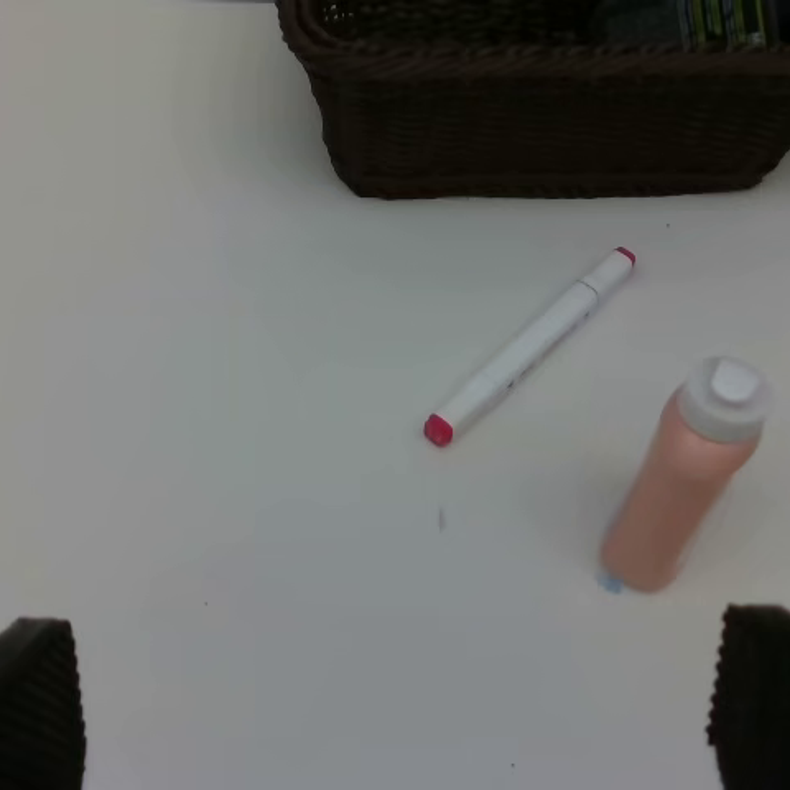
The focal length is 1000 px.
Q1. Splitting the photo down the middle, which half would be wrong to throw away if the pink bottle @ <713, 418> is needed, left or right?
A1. right

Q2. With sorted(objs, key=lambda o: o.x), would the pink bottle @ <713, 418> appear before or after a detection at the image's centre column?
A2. after

